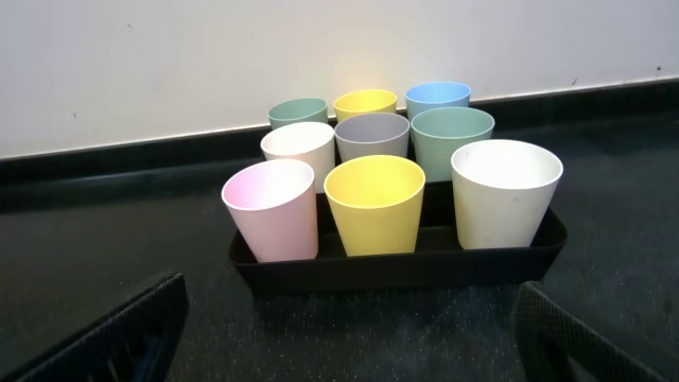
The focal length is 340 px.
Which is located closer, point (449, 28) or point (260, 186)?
point (260, 186)

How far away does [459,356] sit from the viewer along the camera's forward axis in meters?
0.229

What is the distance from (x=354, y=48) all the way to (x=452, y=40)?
0.394 feet

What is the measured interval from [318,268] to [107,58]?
41.3 cm

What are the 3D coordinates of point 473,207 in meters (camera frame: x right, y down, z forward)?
(0.105, 0.012, 0.255)

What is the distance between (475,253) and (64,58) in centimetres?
55.0

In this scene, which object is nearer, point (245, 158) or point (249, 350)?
point (249, 350)

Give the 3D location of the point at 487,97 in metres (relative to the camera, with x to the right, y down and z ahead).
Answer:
(0.208, -0.127, 0.457)

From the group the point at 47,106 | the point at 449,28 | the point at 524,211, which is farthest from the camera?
the point at 47,106

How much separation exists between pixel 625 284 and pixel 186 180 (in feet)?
1.621

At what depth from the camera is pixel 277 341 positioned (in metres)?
0.258

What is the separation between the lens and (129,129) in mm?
504

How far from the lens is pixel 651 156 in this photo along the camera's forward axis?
382mm

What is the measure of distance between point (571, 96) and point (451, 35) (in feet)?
0.594

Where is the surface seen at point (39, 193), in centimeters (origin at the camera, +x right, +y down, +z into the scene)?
(-44.6, 0.3, 52.0)

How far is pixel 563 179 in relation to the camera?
0.369 m

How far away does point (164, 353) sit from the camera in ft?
0.310

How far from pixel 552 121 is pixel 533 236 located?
276 mm

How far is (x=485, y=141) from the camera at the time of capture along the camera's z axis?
0.905 feet

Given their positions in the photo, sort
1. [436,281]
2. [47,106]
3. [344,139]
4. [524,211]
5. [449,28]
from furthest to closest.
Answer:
[47,106]
[449,28]
[344,139]
[436,281]
[524,211]

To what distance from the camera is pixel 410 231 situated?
26.3 centimetres

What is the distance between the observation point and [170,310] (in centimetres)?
9.7

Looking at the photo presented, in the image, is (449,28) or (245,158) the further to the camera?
(245,158)
